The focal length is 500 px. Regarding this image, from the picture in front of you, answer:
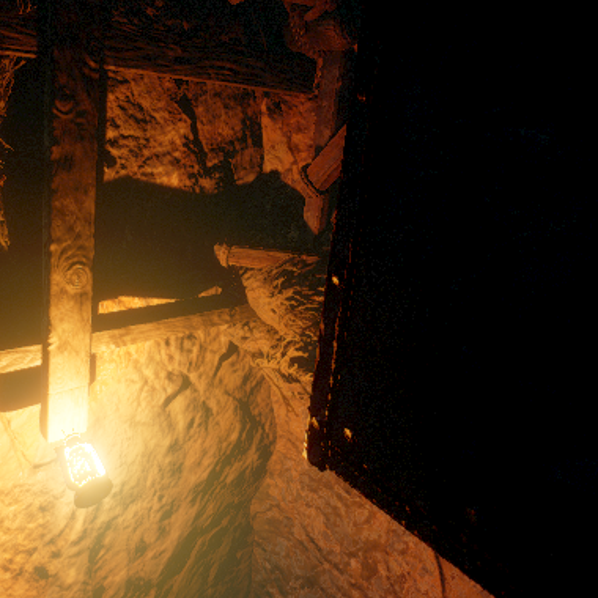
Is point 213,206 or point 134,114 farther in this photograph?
point 213,206

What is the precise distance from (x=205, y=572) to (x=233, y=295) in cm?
325

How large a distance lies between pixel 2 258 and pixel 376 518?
13.1 ft

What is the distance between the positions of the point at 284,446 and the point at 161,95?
3.81 m

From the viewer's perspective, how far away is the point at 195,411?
4768mm

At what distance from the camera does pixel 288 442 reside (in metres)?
5.57

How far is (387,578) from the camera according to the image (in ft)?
16.4

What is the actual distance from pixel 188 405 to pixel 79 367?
5.18ft

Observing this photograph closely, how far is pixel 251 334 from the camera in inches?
173

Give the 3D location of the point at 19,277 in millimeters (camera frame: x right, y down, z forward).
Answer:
(-1887, -139, 3168)

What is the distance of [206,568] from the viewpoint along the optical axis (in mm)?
5739

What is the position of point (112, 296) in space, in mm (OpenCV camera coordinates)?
(-1350, -20, 3499)

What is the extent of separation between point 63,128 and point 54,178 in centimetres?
30

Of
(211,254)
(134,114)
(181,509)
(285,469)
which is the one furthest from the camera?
(285,469)

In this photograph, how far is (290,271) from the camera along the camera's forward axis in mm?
4162

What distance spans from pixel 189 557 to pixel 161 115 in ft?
14.5

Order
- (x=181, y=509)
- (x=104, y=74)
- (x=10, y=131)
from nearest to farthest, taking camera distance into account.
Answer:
(x=10, y=131) → (x=104, y=74) → (x=181, y=509)

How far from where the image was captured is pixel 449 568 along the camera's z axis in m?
4.58

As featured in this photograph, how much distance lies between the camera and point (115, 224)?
3.63 m

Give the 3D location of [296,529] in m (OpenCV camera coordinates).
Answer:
(-0.08, 2.39, 5.80)

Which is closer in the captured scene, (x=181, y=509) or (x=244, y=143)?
(x=244, y=143)

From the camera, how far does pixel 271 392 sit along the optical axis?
5.46 m

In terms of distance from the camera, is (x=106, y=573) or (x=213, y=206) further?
(x=106, y=573)
